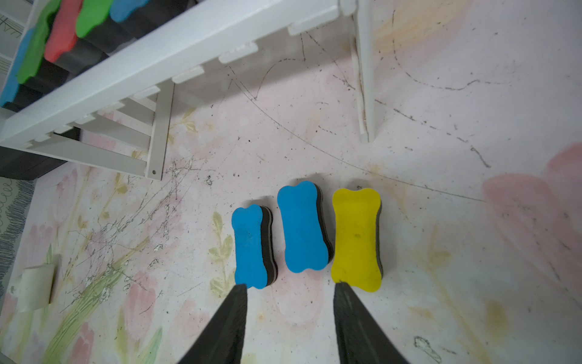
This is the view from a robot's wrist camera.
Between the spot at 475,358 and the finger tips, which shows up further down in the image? The spot at 475,358.
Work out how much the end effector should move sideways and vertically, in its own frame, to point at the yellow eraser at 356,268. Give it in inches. Right by 2.0 inches; down by 1.4 inches.
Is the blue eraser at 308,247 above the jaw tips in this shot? Yes.
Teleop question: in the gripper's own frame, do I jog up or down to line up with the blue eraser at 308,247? Down.
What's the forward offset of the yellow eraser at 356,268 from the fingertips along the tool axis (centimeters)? 4.6 centimeters.
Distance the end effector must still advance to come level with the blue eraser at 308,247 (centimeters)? 6.7 centimeters.
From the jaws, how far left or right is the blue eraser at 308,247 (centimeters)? Right by 1.6 centimeters.
